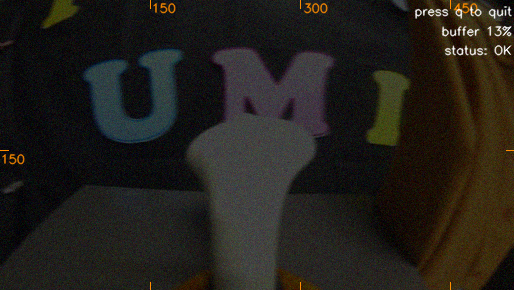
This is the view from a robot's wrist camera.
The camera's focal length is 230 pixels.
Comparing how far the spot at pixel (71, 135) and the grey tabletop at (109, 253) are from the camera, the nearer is the grey tabletop at (109, 253).
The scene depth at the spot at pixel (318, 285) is 7.0 inches.
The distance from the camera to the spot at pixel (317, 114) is 27.2 inches.
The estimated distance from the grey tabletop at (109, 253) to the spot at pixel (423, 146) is 15.3 inches.
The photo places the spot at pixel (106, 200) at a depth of 12.6 inches.
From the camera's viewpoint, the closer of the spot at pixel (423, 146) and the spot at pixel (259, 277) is the spot at pixel (259, 277).
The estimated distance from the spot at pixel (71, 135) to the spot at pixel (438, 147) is 35.9 inches.
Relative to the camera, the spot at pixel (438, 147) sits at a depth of 6.6 inches.
